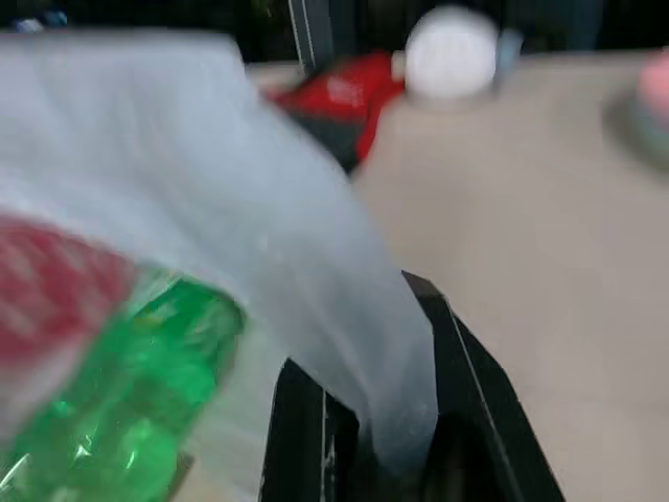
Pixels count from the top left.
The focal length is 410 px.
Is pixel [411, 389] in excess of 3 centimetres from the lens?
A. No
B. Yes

B

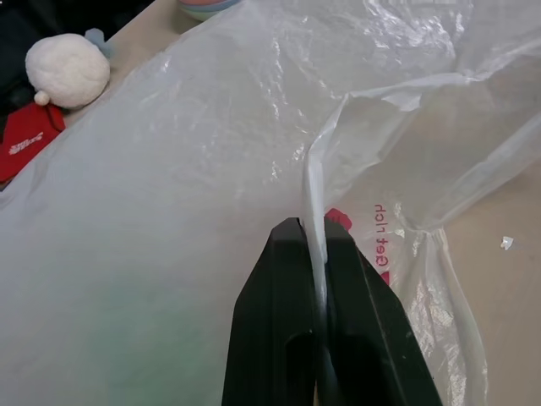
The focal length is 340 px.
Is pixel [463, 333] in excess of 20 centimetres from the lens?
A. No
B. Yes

A

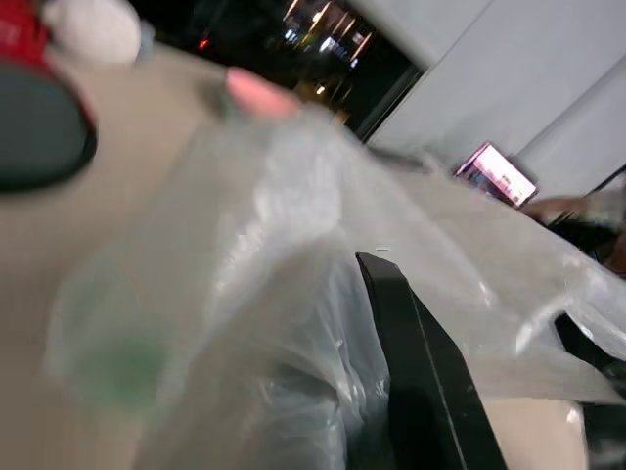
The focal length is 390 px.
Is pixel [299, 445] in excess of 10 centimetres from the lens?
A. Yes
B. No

B

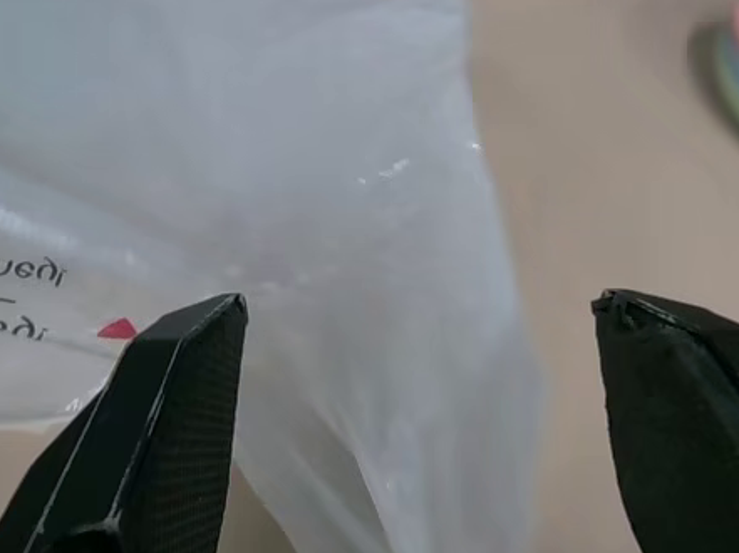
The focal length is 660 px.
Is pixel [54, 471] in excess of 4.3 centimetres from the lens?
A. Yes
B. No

A

